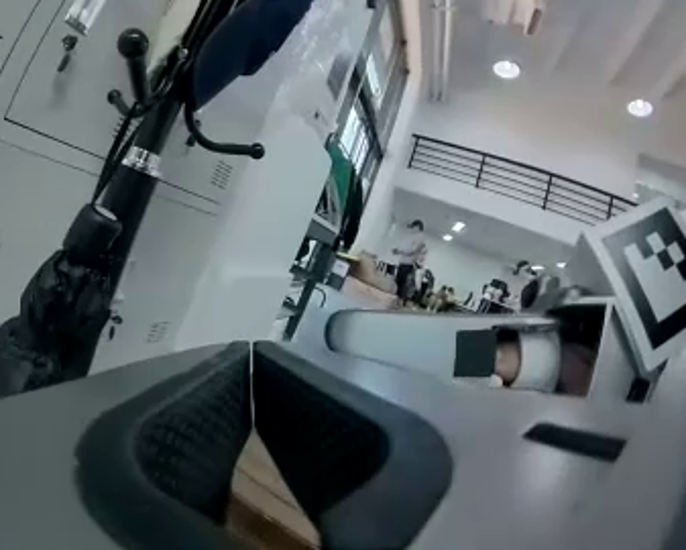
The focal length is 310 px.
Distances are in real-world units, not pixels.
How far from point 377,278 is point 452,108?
12.420 feet

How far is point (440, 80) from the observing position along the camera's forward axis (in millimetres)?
5306

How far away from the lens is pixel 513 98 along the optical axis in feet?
17.247

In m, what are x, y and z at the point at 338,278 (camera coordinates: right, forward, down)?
(-0.058, 4.785, 0.049)

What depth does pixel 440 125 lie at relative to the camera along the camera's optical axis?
19.051 feet

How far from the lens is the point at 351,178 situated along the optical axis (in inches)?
95.10

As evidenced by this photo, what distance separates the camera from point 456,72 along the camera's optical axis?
5147mm

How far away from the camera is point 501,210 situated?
5.859m

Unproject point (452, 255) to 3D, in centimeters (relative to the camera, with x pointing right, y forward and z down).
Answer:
(223.7, 647.9, -33.9)

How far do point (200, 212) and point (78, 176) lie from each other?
32.4cm

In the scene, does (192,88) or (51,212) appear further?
(51,212)

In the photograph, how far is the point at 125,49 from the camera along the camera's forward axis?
0.401 ft

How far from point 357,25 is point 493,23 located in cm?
354.3

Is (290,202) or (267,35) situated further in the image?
(290,202)

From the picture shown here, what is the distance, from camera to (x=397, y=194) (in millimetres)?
6104

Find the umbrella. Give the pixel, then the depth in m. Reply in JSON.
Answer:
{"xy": [58, 306], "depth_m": 0.212}

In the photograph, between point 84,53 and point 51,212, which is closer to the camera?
point 84,53

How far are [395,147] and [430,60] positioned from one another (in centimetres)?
174.2
